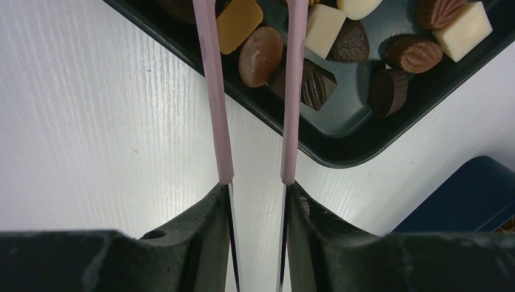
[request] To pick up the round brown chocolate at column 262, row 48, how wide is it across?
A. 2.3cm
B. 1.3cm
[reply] A
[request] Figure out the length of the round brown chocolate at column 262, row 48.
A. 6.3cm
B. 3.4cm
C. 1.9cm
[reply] B
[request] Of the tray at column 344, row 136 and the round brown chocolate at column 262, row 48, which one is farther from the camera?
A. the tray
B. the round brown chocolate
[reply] A
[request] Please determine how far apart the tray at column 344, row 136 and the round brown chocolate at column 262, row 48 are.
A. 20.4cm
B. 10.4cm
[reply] B
